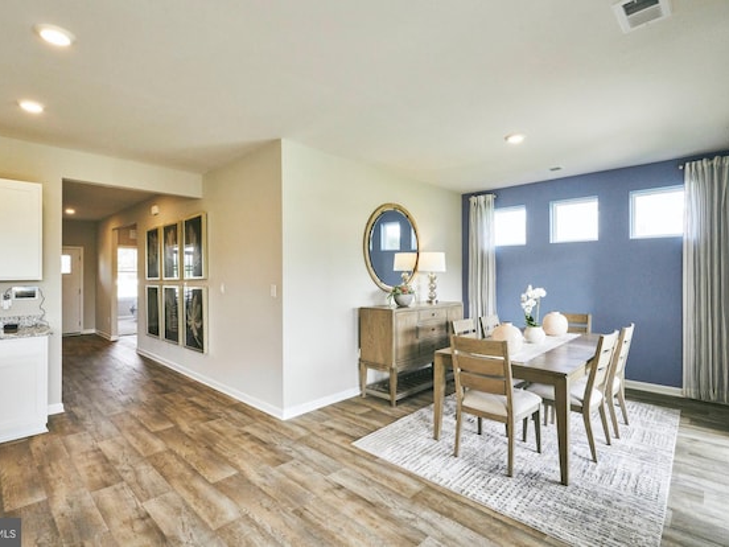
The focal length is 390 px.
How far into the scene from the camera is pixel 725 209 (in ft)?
13.1

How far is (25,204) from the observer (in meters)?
3.27

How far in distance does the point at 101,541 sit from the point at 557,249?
5.33m

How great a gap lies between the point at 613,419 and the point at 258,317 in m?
3.20

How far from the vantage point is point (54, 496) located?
226cm

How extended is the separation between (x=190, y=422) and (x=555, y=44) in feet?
12.8

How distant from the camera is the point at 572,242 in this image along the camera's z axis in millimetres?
5050

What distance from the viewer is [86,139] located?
3.44m

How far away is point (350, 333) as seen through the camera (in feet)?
13.8

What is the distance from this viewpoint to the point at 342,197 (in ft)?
13.6

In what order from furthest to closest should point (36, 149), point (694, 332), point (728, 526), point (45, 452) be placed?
point (694, 332) → point (36, 149) → point (45, 452) → point (728, 526)

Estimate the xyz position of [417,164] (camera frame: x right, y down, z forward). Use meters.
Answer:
(0.61, -1.25, 4.44)

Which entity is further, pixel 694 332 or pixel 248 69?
pixel 694 332

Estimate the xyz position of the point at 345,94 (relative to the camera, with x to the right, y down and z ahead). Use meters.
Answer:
(-0.14, -1.25, 2.69)

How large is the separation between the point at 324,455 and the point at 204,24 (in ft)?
9.13

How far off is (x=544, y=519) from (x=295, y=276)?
260cm

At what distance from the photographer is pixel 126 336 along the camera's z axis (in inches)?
323

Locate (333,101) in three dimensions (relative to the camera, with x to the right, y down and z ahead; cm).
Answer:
(-23, -125, 279)

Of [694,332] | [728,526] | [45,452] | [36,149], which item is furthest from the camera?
[694,332]

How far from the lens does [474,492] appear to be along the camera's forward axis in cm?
236

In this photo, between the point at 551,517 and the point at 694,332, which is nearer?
the point at 551,517

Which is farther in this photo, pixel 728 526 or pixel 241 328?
pixel 241 328

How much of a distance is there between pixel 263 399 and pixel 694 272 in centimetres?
466
